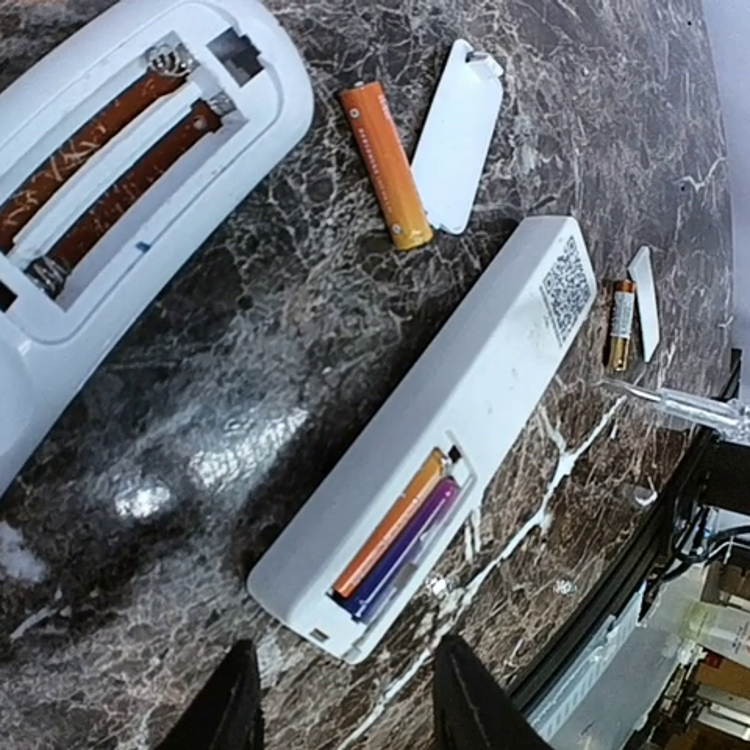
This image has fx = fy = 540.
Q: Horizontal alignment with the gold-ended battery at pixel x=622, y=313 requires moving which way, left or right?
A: right
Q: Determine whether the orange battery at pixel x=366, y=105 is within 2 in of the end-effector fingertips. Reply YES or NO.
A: NO
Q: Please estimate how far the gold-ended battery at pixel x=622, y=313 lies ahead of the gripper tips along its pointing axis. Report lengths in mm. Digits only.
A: 159
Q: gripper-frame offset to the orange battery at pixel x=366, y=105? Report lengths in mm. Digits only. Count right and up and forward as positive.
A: [4, 98, 68]
